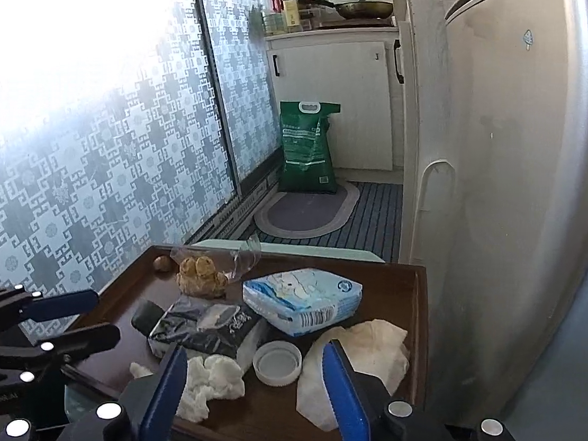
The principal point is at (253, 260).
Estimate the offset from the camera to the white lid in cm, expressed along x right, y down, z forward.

(1.6, 6.4, 20.2)

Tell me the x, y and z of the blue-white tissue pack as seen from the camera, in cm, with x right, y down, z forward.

(3.1, 2.4, 20.4)

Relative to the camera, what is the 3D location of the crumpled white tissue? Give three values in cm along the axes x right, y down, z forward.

(-2.4, 6.7, 17.8)

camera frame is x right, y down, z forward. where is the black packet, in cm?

(-3.5, 4.1, 21.4)

